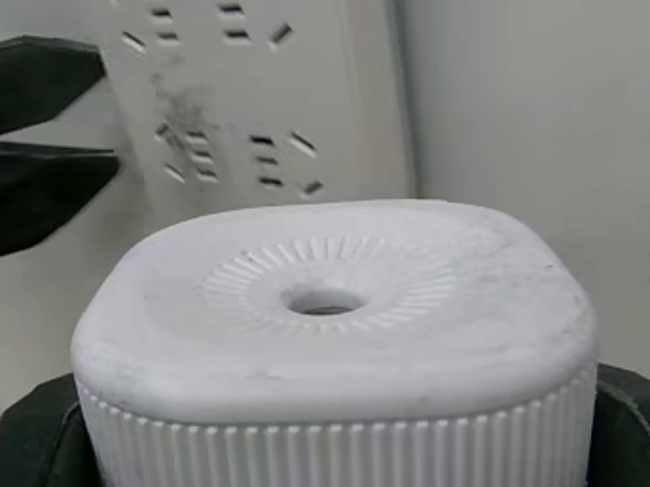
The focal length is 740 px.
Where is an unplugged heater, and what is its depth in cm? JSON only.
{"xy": [330, 440], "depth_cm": 6.5}
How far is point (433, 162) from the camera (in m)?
0.215
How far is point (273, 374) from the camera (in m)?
0.065
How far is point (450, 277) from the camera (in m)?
0.084
